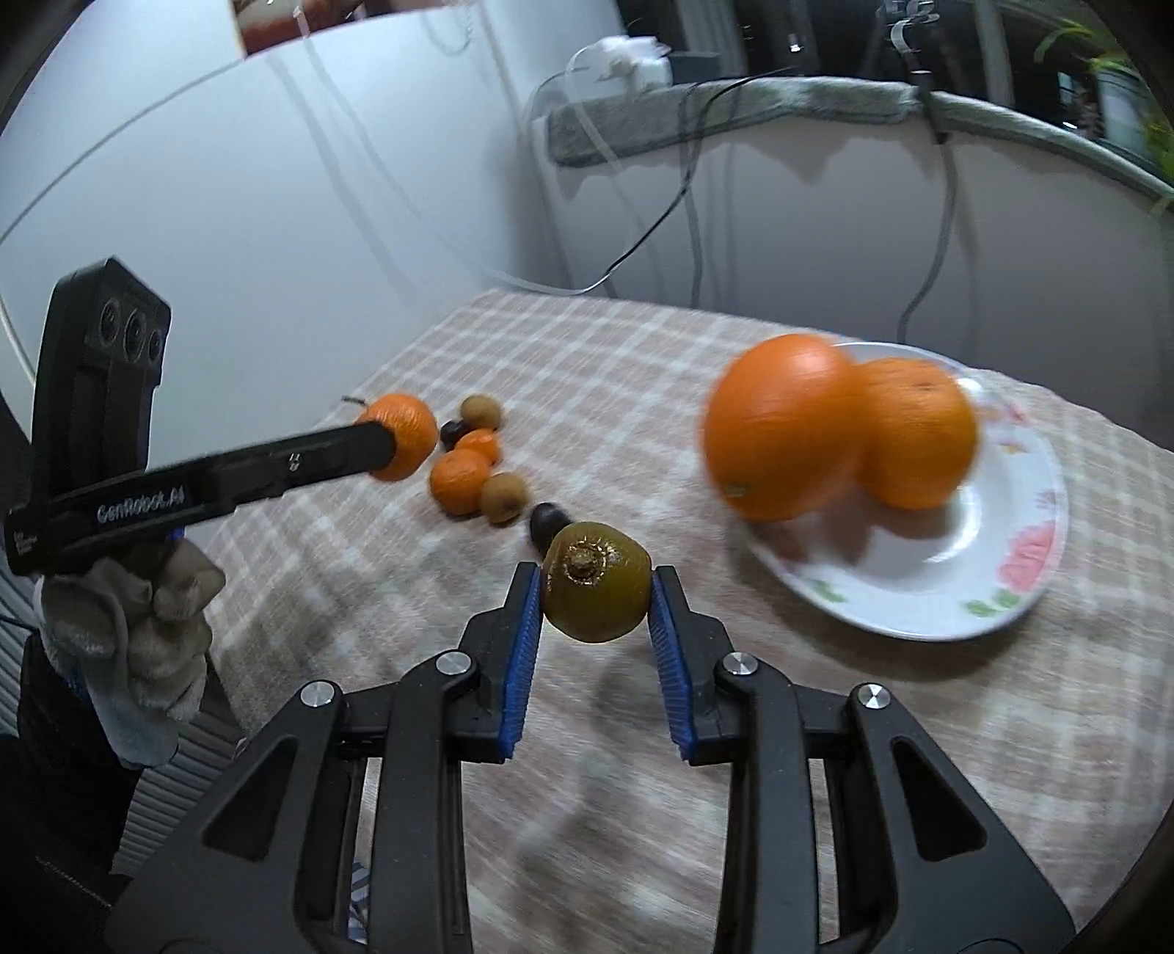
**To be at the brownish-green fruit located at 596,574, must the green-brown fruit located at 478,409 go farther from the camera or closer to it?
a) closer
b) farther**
a

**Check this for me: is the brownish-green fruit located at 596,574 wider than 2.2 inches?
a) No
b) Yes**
a

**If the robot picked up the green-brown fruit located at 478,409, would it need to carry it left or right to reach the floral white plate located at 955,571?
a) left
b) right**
b

